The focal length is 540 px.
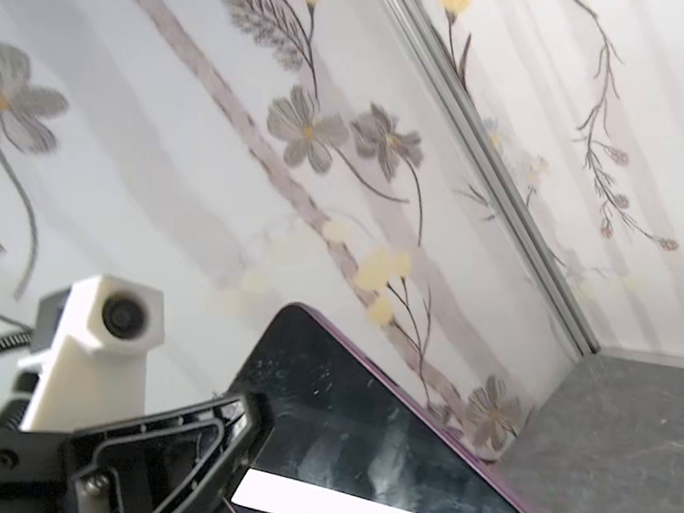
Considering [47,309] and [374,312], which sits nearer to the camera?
[47,309]

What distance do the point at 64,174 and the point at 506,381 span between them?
61.1cm

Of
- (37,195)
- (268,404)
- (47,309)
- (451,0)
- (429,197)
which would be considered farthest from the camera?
(429,197)

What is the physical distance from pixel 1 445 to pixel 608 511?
0.566 metres

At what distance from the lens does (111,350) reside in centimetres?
29.7

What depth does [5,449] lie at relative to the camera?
24.6 centimetres

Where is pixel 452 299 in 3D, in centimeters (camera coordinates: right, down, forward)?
(16.8, 6.1, 82.5)

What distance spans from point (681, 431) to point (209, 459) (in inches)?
23.21

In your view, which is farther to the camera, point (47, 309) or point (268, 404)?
point (47, 309)

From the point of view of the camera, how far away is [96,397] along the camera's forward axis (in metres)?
0.293

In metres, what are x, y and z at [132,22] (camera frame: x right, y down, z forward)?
(-0.206, -0.234, 0.710)

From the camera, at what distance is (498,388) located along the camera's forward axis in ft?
2.765

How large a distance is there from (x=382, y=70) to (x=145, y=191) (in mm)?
327

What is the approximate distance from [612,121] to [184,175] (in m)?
0.504

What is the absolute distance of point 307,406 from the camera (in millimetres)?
213

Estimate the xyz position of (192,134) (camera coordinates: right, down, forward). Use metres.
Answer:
(-0.156, -0.129, 0.726)

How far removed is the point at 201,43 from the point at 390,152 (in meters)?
0.247

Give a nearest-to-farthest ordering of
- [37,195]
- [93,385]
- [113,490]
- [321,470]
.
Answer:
[321,470], [113,490], [93,385], [37,195]

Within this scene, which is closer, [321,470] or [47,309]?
[321,470]

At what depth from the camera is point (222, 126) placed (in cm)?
73.6

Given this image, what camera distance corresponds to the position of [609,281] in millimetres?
760

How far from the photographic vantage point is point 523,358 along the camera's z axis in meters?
0.858

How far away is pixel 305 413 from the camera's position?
0.213m
